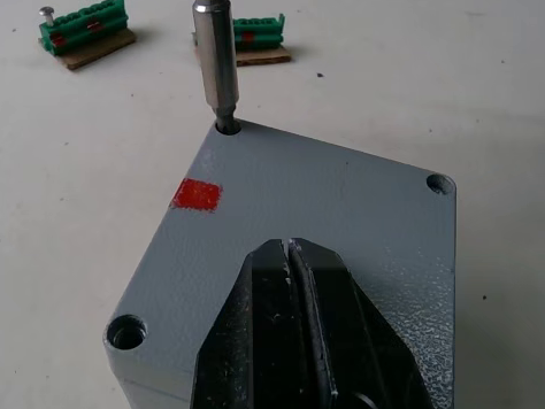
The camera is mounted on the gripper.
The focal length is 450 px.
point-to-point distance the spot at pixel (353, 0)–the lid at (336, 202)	9.0 inches
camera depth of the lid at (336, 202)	4.7 inches
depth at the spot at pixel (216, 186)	4.6 inches
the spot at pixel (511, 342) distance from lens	6.6 inches
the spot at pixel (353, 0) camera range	11.9 inches
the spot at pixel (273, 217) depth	4.4 inches
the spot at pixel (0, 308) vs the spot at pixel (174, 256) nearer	the spot at pixel (174, 256)
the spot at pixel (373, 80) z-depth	9.9 inches
